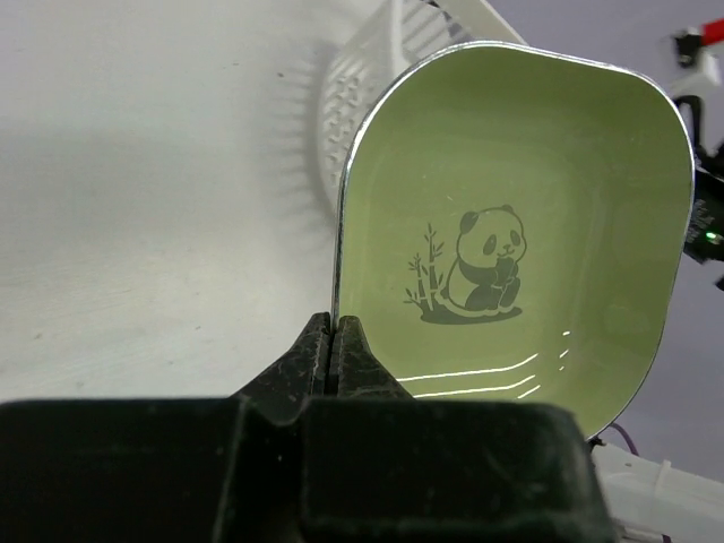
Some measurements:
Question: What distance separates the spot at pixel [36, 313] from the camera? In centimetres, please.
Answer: It's roughly 31.2 centimetres from the lens.

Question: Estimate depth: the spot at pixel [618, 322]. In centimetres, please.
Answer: Roughly 19.1 centimetres.

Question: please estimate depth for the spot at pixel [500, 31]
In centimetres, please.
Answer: That's 53.6 centimetres.

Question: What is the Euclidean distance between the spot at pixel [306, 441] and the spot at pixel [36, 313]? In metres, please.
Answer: It comes to 0.351 metres.

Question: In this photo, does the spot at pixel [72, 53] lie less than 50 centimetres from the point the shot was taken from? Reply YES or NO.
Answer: YES

